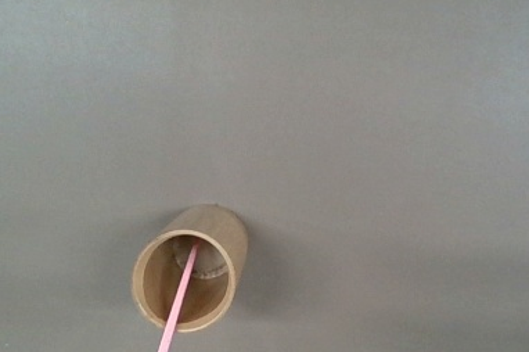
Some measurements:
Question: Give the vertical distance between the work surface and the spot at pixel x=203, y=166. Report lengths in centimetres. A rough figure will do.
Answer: 0 cm.

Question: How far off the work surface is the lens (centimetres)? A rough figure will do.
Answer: 52 cm.

